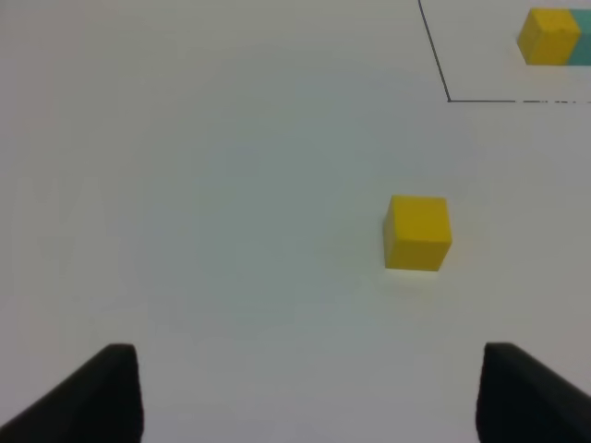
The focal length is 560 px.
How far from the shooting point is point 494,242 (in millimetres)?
437

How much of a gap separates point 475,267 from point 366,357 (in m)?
0.11

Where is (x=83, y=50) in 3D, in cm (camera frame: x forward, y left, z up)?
(57.2, 21.3, 17.0)

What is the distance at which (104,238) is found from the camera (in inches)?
16.97

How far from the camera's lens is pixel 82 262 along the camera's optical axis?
0.42m

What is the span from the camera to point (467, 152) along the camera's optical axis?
0.50 metres

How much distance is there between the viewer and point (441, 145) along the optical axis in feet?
1.64

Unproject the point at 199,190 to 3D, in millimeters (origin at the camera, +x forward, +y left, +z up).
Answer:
(462, 79, 23)

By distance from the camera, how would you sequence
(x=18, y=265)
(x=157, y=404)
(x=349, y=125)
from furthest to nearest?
(x=349, y=125) > (x=18, y=265) > (x=157, y=404)

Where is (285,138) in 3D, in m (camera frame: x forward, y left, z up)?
(0.502, 0.008, 0.071)

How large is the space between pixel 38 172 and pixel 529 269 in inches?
15.70

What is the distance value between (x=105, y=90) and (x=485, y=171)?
0.35 m

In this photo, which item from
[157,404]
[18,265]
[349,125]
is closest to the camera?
[157,404]

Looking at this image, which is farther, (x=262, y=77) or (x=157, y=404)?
(x=262, y=77)

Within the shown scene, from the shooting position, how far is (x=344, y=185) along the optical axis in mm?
469

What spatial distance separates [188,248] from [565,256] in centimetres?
28.6

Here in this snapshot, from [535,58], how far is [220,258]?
0.39 m

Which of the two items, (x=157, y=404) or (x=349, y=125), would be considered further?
(x=349, y=125)

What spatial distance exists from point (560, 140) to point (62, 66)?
47.4cm

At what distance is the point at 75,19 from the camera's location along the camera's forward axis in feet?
1.97

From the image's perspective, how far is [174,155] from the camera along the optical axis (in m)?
0.49

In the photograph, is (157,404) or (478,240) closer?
(157,404)

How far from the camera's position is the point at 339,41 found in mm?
592
